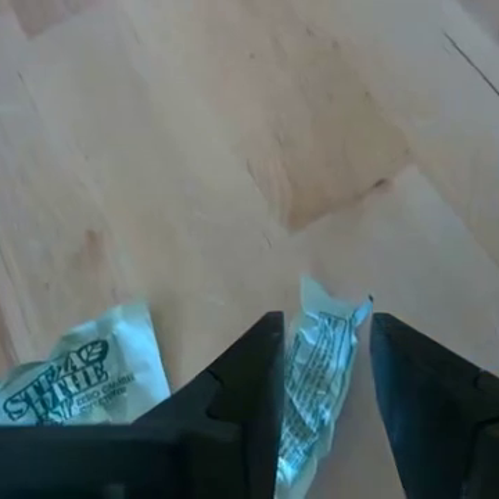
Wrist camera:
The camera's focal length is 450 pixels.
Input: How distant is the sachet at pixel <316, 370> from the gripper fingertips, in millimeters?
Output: 10 mm
